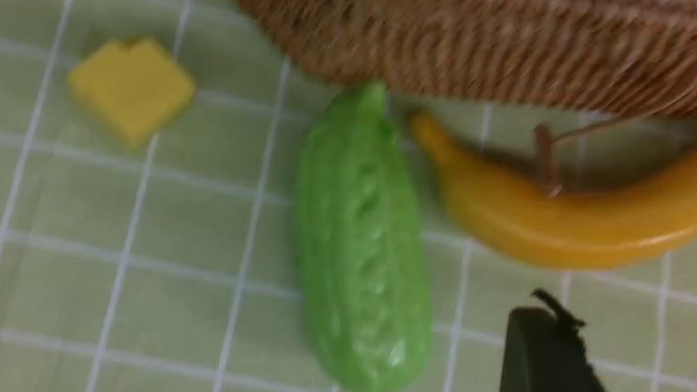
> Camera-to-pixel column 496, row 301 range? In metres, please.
about 0.379 m
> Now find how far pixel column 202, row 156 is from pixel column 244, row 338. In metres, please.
about 0.078 m
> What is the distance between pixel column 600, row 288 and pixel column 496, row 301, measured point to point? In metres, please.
about 0.051 m
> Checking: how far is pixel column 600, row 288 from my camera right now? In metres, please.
about 0.392 m
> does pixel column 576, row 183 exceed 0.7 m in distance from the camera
no
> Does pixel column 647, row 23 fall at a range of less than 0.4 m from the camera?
yes
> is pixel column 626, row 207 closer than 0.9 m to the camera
yes
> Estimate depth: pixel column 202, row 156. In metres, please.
about 0.356 m
